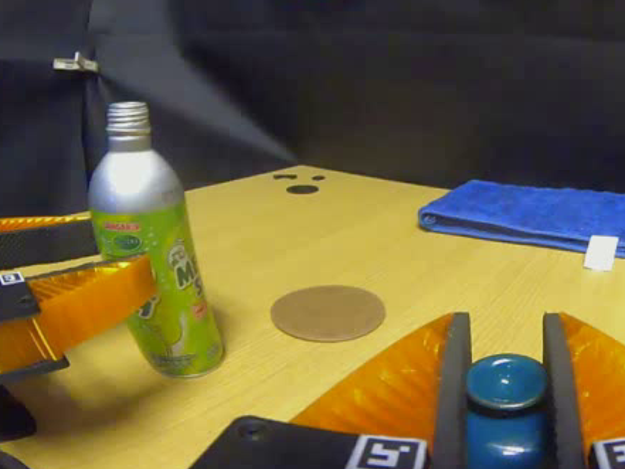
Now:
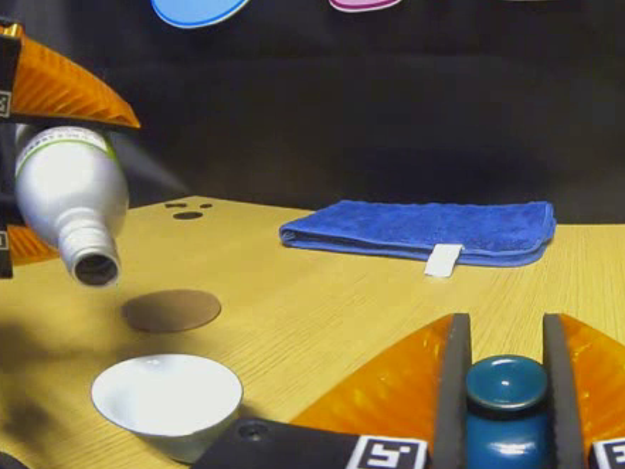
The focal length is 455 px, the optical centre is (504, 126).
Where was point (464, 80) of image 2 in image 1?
[619, 68]
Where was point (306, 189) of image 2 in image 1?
[431, 165]
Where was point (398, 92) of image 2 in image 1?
[549, 75]
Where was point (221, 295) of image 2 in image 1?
[375, 286]
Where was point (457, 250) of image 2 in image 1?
[613, 242]
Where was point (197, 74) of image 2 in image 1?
[320, 42]
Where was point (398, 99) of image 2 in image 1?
[548, 83]
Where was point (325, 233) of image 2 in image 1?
[469, 218]
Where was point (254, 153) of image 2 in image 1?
[380, 127]
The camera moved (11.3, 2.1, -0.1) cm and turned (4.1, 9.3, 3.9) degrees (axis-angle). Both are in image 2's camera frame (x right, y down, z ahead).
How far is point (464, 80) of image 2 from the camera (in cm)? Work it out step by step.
Match in image 1: (619, 68)
Lens distortion: too large to triangulate
Depth ≈ 66.0 cm
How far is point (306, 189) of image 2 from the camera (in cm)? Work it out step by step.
Match in image 1: (431, 165)
Lens distortion: too large to triangulate
Depth ≈ 74.6 cm
